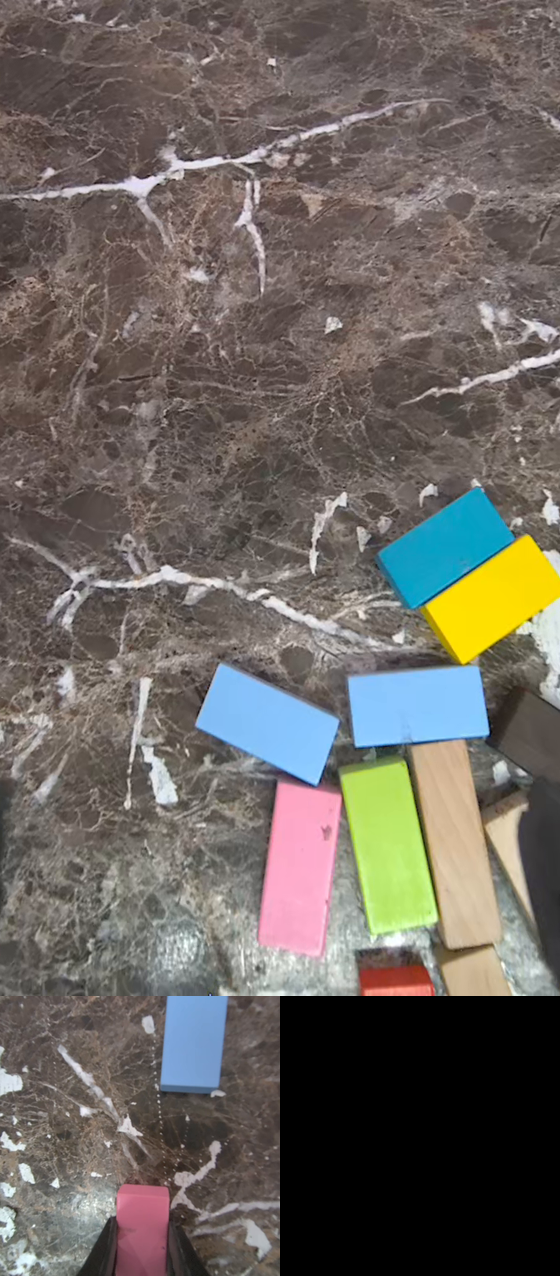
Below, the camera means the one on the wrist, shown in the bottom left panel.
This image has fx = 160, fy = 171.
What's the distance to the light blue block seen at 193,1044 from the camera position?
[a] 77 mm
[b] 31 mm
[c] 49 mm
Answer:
[a]
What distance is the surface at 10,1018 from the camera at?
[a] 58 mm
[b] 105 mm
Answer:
[b]
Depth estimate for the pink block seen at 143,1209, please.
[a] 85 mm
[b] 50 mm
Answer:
[a]
